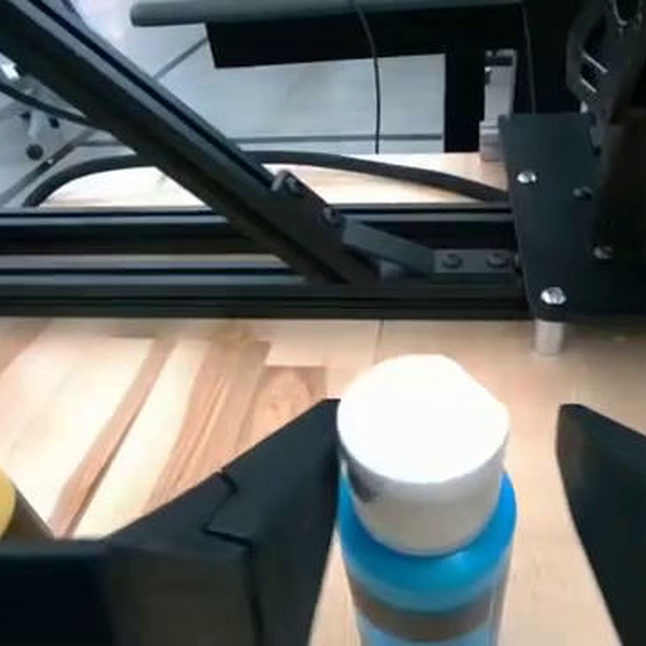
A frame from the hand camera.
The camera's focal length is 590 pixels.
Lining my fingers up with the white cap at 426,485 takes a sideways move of 7 mm to the left.
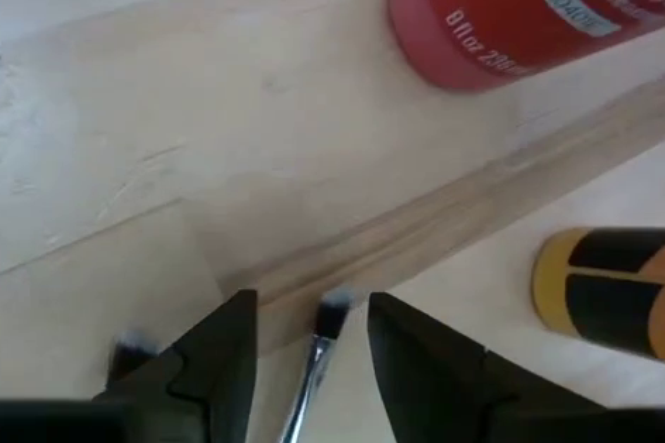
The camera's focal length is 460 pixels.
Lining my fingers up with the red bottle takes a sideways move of 35 mm to the right.
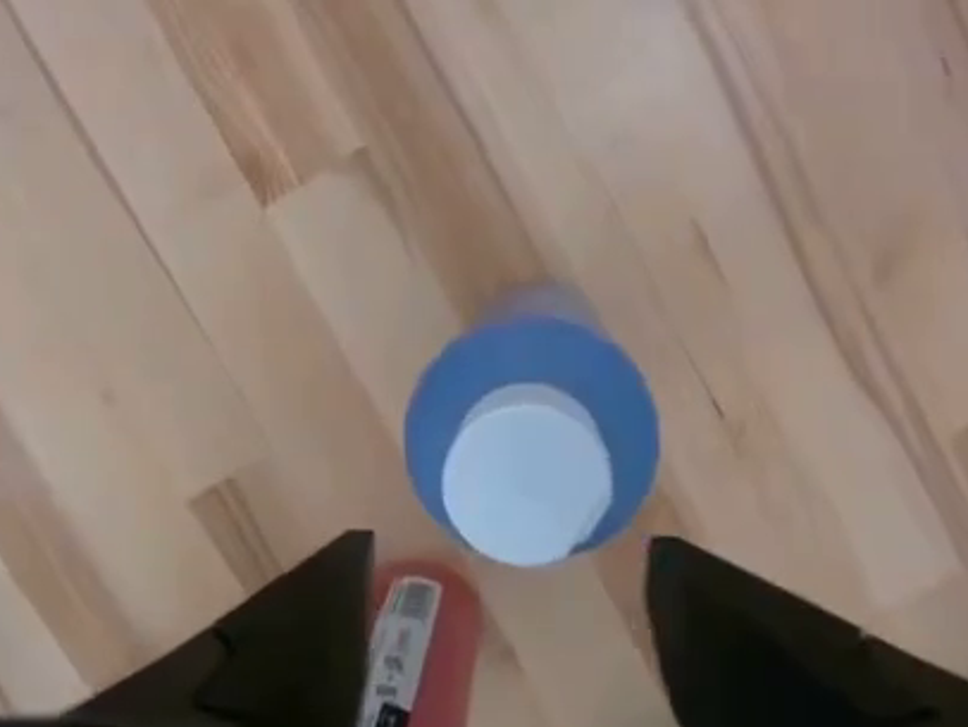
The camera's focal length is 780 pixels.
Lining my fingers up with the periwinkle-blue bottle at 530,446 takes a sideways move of 3 mm to the right.
